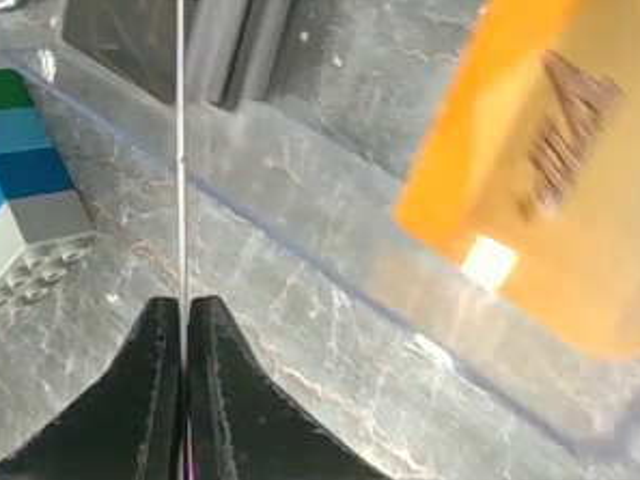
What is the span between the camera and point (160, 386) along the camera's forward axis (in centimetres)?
10.3

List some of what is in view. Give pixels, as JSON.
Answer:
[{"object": "thin clear sheet", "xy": [182, 76]}]

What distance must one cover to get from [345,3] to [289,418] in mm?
182

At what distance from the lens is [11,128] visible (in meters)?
0.341

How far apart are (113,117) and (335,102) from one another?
0.099 meters

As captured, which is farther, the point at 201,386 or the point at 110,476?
the point at 201,386

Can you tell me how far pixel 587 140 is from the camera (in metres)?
0.195

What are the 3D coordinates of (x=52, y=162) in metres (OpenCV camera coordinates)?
(-0.102, -0.029, 0.344)

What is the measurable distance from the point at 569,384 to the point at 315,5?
121 millimetres

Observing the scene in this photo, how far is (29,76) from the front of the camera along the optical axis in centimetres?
35.2

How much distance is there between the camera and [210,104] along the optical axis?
0.965 ft

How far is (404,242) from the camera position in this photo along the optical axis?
0.259 m

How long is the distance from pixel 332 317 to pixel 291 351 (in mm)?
21

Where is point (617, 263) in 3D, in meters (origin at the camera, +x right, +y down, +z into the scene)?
(0.060, 0.005, 0.199)

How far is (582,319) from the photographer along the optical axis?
0.205m

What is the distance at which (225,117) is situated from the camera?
291mm

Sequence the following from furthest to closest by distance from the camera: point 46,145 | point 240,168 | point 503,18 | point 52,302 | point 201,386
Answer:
point 52,302 → point 46,145 → point 240,168 → point 503,18 → point 201,386

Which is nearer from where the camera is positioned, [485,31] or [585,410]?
[485,31]
